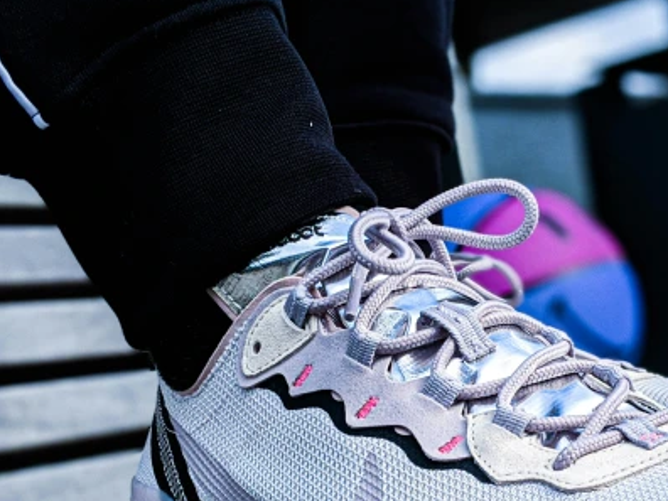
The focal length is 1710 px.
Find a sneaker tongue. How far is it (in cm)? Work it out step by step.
Position in the image: (284, 260)
Opposite edges: (220, 301), (353, 218)
Size in pixels = sqrt((353 - 220)^2 + (301 - 218)^2) = 157 px
Real size ≈ 5.8 cm
Depth = focal length * real size / size in pixels = 1710 * 5.8 / 157 = 63.2 cm
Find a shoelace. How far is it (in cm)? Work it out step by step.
Position in the image: (473, 324)
Opposite edges: (348, 243), (662, 442)
Size in pixels = sqrt((662 - 348)^2 + (442 - 243)^2) = 372 px
Real size ≈ 13.2 cm
Depth = focal length * real size / size in pixels = 1710 * 13.2 / 372 = 60.7 cm
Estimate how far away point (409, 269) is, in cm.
61.5
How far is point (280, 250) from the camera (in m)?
0.633
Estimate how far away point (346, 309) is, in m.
0.615
